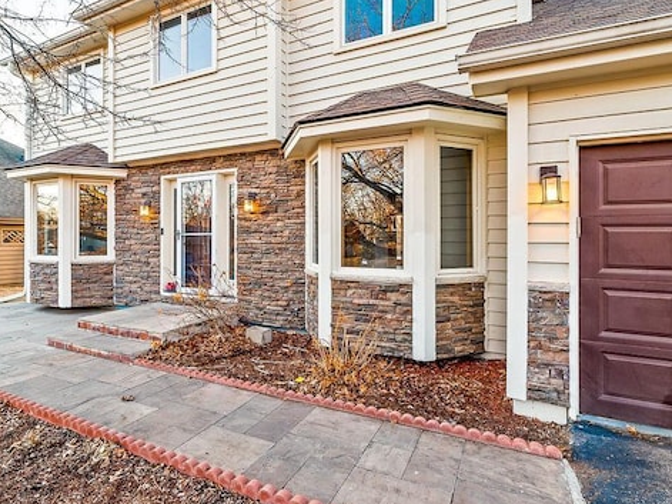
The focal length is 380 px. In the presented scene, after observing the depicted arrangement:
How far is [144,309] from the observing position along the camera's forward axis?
6.83 meters

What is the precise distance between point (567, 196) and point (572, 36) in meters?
1.22

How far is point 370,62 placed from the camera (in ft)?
17.6

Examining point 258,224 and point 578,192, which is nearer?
point 578,192

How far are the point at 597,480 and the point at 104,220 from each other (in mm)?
8703

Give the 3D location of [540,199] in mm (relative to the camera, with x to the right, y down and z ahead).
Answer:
(1748, -454, 3235)

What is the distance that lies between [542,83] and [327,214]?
2.70 metres

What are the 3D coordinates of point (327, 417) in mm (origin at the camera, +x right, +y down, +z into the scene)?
(-70, 1415, 3283)

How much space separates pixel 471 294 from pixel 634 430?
1962 millimetres

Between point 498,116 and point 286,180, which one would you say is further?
point 286,180

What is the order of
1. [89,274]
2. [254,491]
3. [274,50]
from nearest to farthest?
[254,491]
[274,50]
[89,274]

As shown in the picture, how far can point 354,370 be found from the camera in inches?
156

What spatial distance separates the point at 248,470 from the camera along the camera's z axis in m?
2.55

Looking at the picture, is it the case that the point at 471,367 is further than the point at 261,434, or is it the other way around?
the point at 471,367

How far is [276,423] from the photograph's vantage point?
10.5 ft

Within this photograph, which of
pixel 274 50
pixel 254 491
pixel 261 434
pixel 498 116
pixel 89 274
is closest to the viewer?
pixel 254 491

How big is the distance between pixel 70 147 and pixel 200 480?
840cm

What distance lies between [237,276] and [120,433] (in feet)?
11.9

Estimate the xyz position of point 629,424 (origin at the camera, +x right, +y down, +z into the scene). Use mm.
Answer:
(2377, 1392, 3063)

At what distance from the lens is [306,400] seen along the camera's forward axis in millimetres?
3587

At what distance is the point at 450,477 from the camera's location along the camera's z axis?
8.01 ft

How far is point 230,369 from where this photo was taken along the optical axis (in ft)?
14.6

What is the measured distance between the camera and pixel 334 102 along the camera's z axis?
18.4 feet
